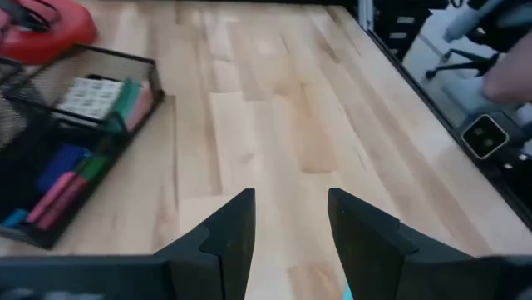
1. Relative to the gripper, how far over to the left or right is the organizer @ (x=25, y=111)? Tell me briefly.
24.2 cm to the left, approximately.
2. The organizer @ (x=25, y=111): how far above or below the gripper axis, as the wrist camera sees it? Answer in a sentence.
Go 0.5 cm up.
